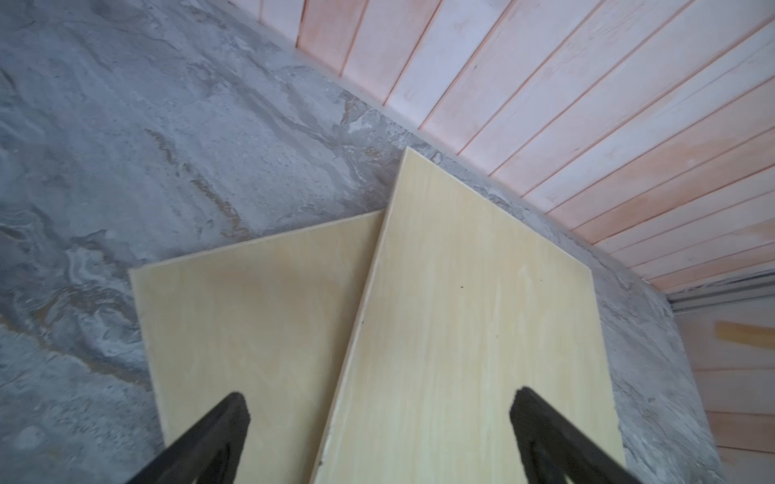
need to line the fingers up with the board at pixel (x=477, y=320), which way, left or right?
[A] right [B] left
A
How far from the camera would you say the board at pixel (x=477, y=320) is?
[A] 0.235 metres [B] 0.157 metres [C] 0.105 metres
A
